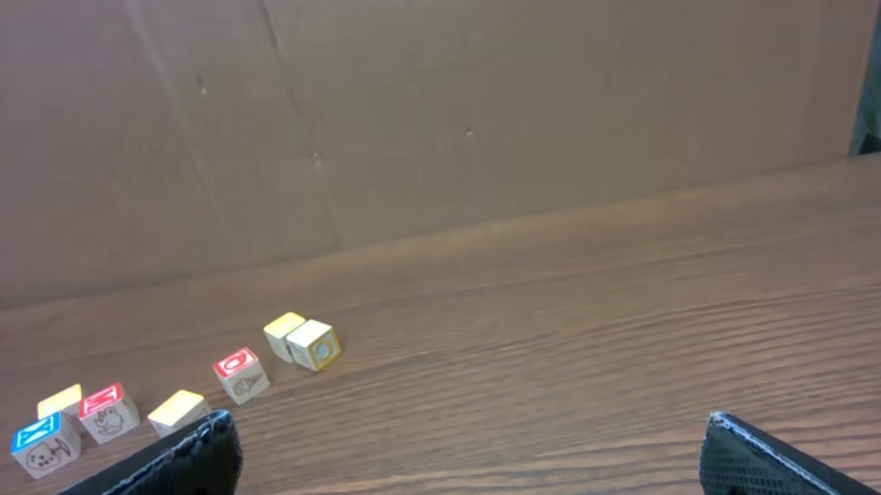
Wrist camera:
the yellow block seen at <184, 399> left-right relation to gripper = Left.
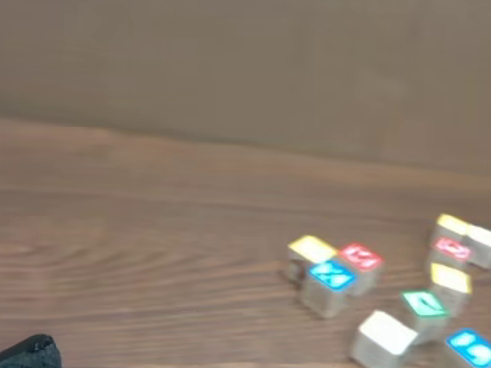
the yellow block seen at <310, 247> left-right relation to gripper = Right.
